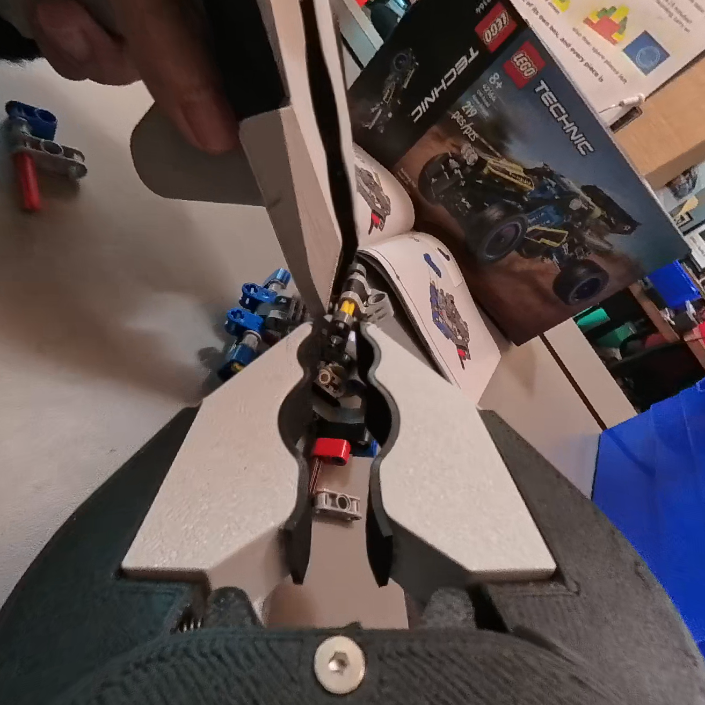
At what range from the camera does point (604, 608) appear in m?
0.059

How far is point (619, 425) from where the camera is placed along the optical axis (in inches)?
17.09

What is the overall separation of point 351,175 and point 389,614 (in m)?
0.168

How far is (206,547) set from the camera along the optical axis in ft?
0.212

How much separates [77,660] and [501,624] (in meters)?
0.054

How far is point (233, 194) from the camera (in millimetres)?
132

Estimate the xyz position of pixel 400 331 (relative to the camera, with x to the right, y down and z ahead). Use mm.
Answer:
(29, -12, 278)

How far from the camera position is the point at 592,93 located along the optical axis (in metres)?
0.392

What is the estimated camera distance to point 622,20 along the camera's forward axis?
391 mm

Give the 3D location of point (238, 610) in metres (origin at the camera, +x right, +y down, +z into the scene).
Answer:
(-0.016, 0.035, 0.056)

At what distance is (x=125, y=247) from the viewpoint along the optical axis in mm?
167

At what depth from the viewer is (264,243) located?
0.746 ft

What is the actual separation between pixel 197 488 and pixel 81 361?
0.087 m

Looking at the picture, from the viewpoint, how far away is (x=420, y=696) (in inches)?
1.83

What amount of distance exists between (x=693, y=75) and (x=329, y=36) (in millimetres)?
394

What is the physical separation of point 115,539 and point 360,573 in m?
0.123

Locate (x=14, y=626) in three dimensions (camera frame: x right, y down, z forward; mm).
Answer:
(-45, 36, 54)

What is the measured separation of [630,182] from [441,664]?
13.79 inches
